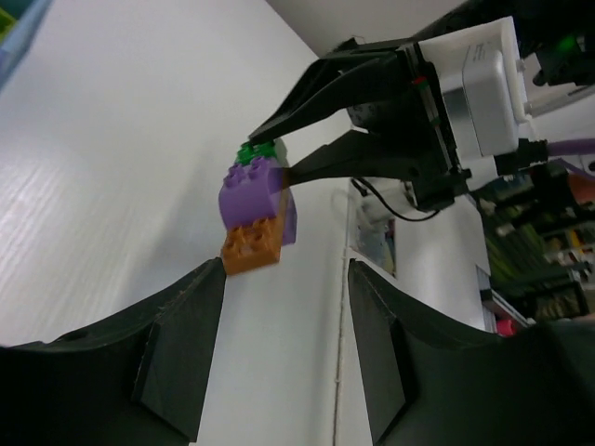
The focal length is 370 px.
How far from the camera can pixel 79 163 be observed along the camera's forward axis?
291 mm

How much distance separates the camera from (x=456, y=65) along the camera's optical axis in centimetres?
15.9

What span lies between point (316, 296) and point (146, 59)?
0.324 meters

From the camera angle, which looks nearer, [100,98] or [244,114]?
[100,98]

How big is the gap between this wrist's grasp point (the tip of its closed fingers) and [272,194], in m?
0.075

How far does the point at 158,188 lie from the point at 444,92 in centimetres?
26.6

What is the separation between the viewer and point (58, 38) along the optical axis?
309mm

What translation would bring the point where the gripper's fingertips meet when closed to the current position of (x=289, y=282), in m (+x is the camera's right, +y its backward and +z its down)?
(-0.006, -0.274, 0.049)

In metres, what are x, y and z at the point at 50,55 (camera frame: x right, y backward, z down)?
(-0.208, -0.300, -0.140)

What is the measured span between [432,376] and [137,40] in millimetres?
422

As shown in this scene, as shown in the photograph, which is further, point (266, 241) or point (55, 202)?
point (55, 202)

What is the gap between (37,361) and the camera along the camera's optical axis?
0.045 m

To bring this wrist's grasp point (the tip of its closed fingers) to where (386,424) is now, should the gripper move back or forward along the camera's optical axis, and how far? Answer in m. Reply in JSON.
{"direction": "back", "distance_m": 0.063}

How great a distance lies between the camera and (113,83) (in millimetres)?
335

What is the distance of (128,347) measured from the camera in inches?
2.73

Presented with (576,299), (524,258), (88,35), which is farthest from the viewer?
(524,258)

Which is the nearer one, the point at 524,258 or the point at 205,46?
the point at 205,46

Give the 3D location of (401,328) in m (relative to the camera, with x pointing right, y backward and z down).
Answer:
(0.021, -0.078, 0.023)

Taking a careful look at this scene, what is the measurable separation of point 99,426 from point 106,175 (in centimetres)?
28.3

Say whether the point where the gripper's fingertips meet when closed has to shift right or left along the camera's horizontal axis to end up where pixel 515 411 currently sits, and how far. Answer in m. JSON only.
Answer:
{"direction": "right", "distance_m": 0.031}

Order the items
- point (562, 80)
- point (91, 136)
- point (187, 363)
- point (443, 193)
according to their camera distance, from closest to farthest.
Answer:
point (187, 363)
point (562, 80)
point (91, 136)
point (443, 193)

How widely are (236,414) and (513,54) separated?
33.0 cm

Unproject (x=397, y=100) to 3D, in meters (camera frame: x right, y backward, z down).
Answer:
(0.057, -0.215, -0.072)

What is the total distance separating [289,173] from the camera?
0.278 m

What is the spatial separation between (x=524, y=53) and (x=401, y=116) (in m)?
0.106

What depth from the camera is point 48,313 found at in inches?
9.64

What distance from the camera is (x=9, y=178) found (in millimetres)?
252
